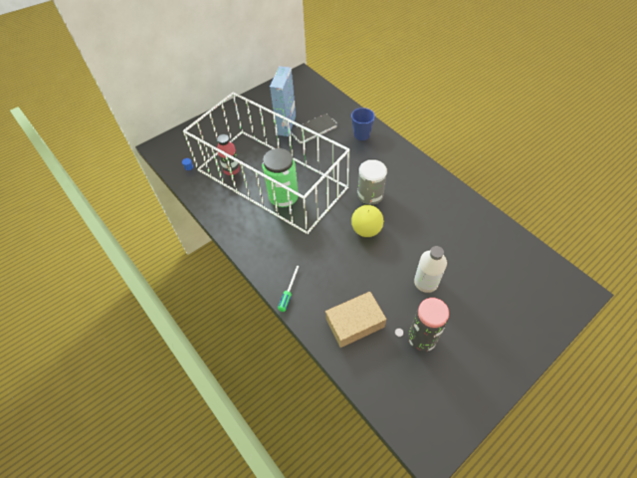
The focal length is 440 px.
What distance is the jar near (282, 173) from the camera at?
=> The jar near (282, 173) sits about 113.9 centimeters away.
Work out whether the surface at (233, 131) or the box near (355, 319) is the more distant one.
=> The farther one is the surface at (233, 131).
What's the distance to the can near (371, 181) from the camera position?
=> Maybe 116.1 centimeters.
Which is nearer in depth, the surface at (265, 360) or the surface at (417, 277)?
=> I'd say the surface at (417, 277).
